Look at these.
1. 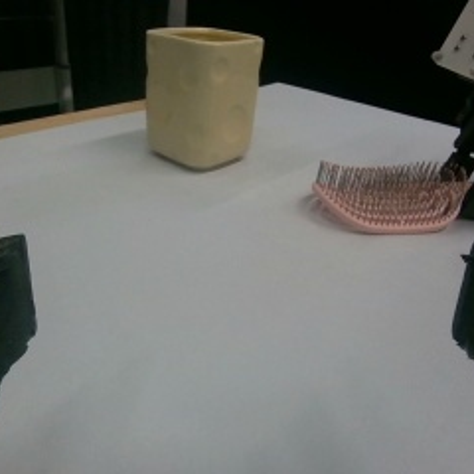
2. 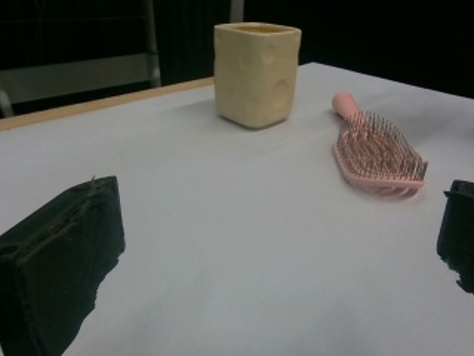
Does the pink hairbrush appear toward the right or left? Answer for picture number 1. Right.
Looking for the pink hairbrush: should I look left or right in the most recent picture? Right.
